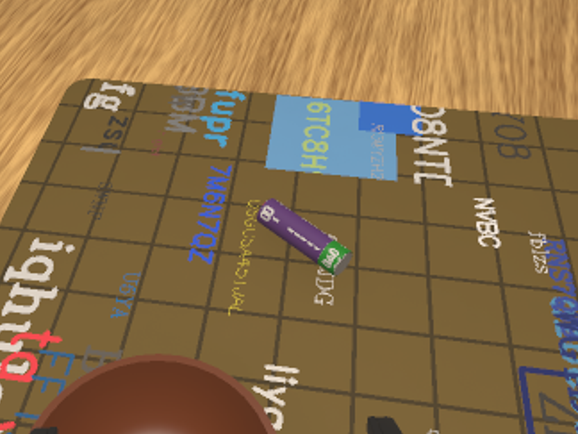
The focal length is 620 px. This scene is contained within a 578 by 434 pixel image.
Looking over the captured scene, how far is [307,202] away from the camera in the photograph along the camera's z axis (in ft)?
1.102

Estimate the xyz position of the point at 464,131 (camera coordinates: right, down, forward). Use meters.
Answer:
(0.101, -0.049, 0.384)

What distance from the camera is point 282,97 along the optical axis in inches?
15.58

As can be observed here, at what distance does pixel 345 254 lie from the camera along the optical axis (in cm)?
29.5

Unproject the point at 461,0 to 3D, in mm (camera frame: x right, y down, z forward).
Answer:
(122, -154, 484)

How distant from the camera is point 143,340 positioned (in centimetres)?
27.1

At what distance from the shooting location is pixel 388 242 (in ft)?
1.054

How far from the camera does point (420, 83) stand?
41.4 centimetres

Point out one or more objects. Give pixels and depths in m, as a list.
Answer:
- battery [304,236]: 0.302 m

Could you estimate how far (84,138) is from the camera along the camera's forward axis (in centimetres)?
35.9

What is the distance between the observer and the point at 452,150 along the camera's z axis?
371 mm
